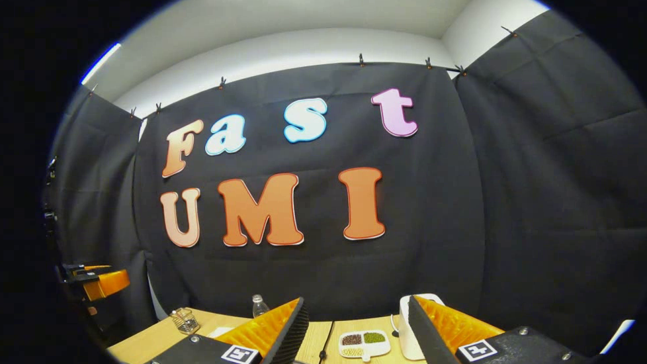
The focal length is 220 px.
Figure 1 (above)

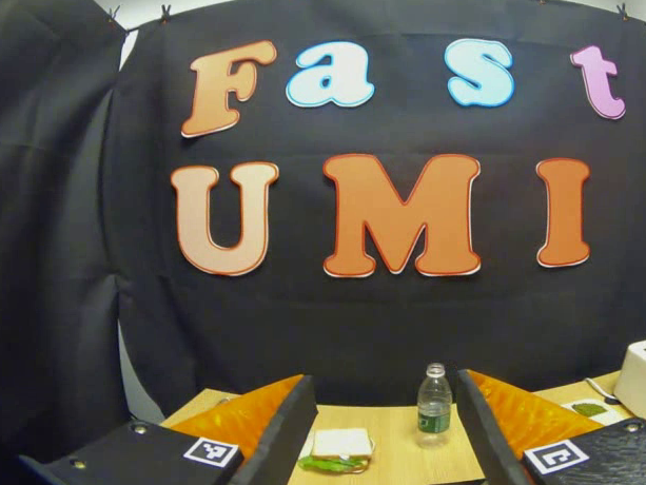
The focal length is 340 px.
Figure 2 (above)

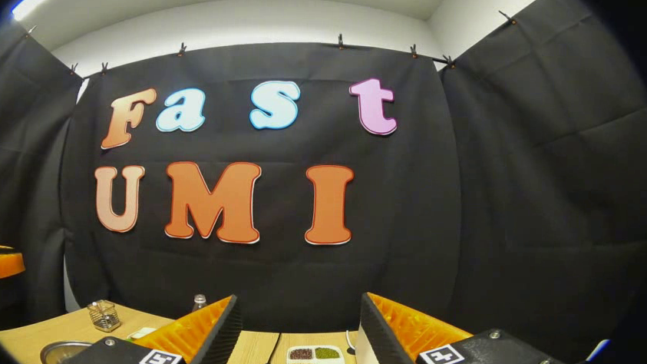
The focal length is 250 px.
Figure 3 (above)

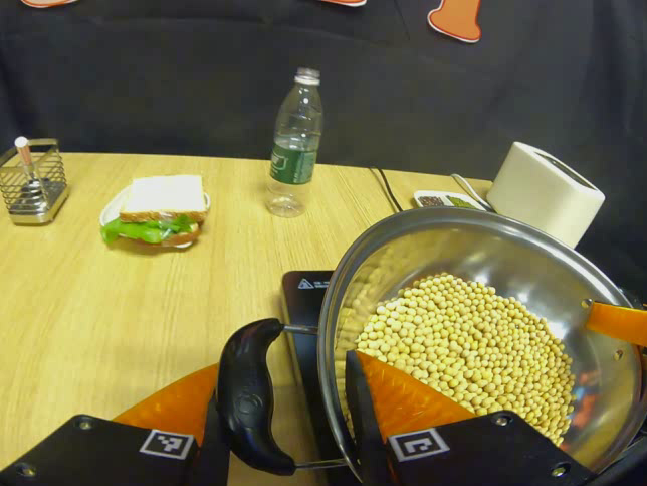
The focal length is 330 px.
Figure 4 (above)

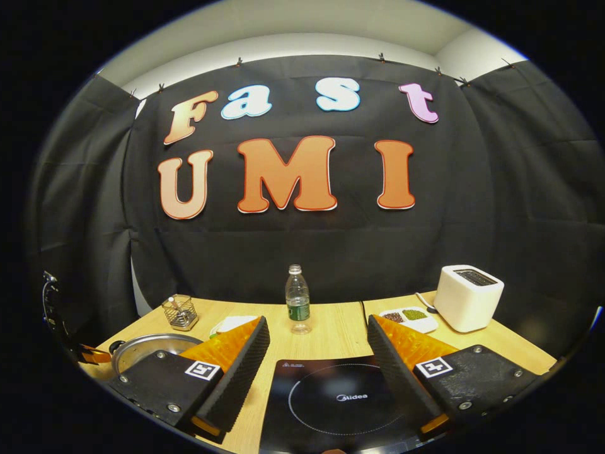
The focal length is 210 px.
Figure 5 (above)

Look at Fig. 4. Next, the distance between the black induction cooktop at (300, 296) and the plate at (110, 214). 12 inches
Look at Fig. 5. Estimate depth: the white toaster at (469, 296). 13 inches
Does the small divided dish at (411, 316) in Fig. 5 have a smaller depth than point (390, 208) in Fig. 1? yep
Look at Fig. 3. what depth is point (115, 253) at 28 inches
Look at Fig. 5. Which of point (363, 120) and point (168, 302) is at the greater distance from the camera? point (363, 120)
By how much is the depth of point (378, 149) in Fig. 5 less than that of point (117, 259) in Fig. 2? 6 inches
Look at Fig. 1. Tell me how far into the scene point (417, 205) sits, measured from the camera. 31 inches
